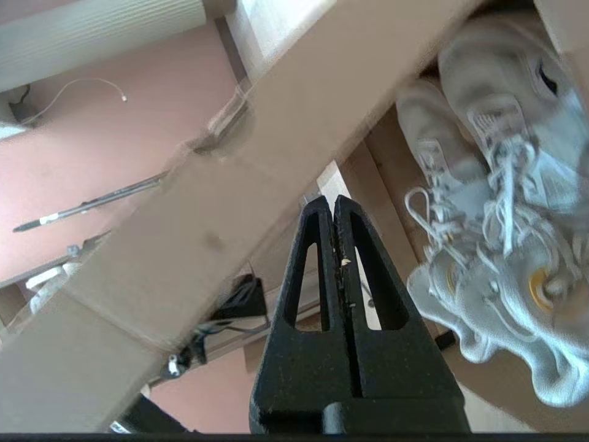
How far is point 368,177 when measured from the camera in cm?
47.3

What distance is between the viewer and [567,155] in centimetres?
29.1

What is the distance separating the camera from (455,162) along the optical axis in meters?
0.40

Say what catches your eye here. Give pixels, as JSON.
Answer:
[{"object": "shoes", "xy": [518, 245]}, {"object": "lid", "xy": [181, 233]}]

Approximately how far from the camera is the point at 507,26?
0.31 meters

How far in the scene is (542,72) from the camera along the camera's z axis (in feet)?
0.94

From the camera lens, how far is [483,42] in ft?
1.06

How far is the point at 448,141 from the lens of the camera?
40.5 centimetres

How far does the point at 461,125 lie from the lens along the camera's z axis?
0.39 meters
